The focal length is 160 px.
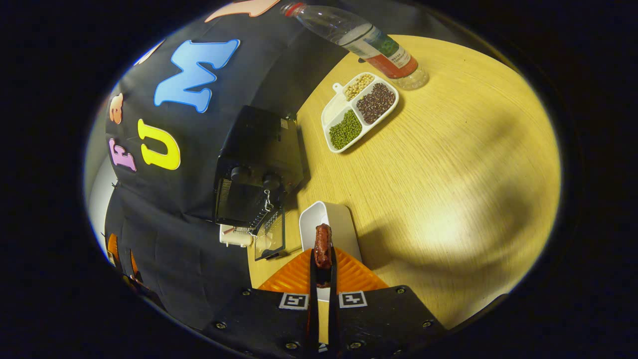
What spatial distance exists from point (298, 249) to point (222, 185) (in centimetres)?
23.2

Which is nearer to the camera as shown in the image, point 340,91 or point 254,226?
point 340,91

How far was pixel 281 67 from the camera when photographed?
36.1 cm

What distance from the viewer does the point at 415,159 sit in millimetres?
159

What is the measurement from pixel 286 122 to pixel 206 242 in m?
1.042

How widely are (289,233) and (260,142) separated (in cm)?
24.6

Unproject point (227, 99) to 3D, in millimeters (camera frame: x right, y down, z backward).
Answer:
(-323, -329, -417)

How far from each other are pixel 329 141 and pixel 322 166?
0.198ft

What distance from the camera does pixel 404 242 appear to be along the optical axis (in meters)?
0.146

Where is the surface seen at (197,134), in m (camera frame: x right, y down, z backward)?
(-0.503, -0.225, -0.489)

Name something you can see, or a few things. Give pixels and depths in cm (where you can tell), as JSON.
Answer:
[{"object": "electric oven", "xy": [256, 164], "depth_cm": 27.8}, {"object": "white tray", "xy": [335, 222], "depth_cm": 18.9}, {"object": "reddish-brown food", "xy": [323, 244], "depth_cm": 10.9}, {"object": "bottle", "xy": [366, 42]}]

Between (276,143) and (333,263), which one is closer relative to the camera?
(333,263)

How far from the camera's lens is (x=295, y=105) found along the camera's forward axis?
1.605 feet

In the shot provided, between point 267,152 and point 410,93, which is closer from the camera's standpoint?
point 410,93

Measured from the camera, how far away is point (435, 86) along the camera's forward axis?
0.435 ft

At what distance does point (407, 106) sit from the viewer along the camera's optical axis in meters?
0.173

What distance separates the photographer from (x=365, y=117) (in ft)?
0.720

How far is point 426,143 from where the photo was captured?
0.486 feet
